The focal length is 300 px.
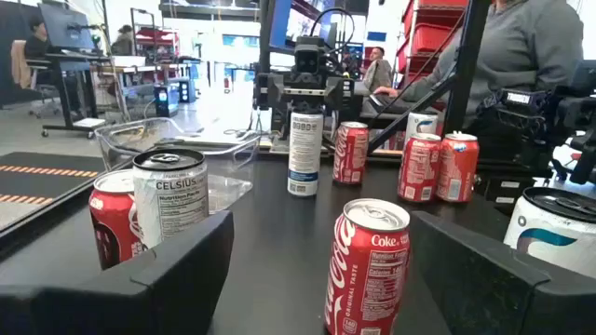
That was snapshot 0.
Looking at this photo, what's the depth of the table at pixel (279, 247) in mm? That's 411 mm.
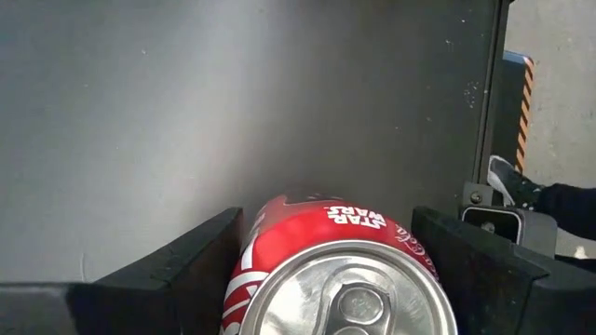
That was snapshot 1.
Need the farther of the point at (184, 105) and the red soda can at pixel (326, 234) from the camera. That would be the point at (184, 105).
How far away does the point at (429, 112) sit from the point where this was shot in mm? Maybe 213 mm.
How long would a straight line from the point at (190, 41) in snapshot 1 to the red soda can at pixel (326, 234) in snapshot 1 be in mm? It's about 174 mm.
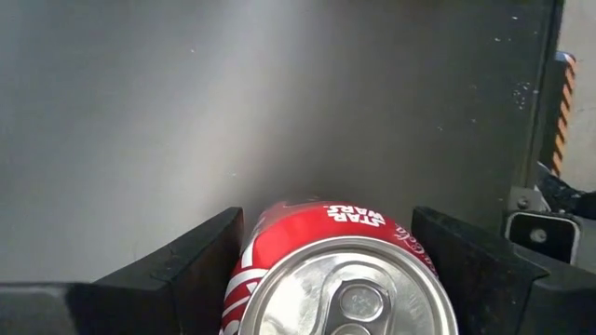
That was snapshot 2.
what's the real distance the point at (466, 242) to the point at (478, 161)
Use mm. ~151 mm
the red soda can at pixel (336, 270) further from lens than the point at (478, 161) no
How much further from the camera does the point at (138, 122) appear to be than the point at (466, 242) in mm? 113 mm behind.
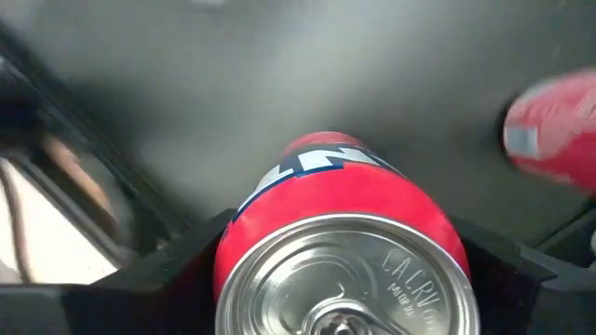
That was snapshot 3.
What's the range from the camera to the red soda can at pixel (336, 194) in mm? Around 68 mm.
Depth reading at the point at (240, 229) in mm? Estimated at 71 mm.
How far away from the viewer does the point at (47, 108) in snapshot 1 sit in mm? Looks like 180 mm.
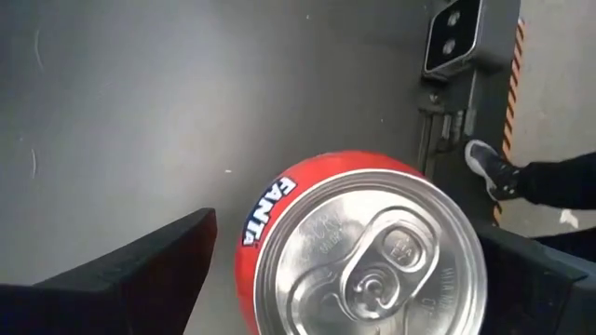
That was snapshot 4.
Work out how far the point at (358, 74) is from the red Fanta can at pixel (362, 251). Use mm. Estimated: 161 mm.
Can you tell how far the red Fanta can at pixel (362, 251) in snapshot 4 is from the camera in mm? Depth: 67 mm.
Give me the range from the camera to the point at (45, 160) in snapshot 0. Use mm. 3283 mm.
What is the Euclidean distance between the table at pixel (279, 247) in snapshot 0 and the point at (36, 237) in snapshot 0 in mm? Straight line: 325 mm.
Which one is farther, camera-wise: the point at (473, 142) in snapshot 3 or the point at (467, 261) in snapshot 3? I'd go with the point at (473, 142) in snapshot 3.
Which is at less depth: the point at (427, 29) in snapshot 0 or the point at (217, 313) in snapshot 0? Should be the point at (217, 313) in snapshot 0.
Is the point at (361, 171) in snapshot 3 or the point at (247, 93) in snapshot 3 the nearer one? It looks like the point at (361, 171) in snapshot 3 is nearer.
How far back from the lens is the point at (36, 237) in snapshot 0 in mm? 399 mm from the camera.
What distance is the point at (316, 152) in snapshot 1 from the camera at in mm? Roughly 200 mm from the viewpoint.
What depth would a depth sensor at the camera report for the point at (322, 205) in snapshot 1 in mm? 83 mm.
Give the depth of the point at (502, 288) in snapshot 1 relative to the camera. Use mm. Around 63 mm.
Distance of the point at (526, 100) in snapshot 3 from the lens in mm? 190 mm.
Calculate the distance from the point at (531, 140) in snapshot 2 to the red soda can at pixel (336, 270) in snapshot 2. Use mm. About 206 mm.
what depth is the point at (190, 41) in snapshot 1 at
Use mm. Roughly 194 mm.
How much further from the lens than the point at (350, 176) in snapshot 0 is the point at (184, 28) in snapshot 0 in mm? The point at (184, 28) in snapshot 0 is farther by 4092 mm.
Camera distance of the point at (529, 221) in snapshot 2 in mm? Estimated at 185 mm.
